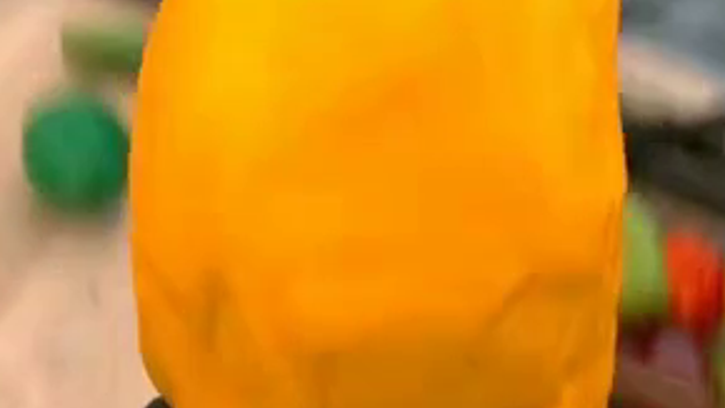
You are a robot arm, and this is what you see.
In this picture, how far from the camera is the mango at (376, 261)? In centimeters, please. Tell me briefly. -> 7.6 cm.
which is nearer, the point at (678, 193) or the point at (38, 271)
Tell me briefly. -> Going with the point at (38, 271).
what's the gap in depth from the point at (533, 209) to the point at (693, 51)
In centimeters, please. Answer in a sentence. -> My estimate is 234.7 cm.
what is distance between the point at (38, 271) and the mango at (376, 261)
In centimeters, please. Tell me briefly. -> Roughly 44.2 cm in a straight line.
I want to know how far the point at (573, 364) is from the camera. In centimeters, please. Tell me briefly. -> About 8.5 cm from the camera.
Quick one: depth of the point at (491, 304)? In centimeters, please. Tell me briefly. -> Approximately 7.7 cm.
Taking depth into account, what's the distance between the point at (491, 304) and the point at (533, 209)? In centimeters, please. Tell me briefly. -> Looks like 1.0 cm.
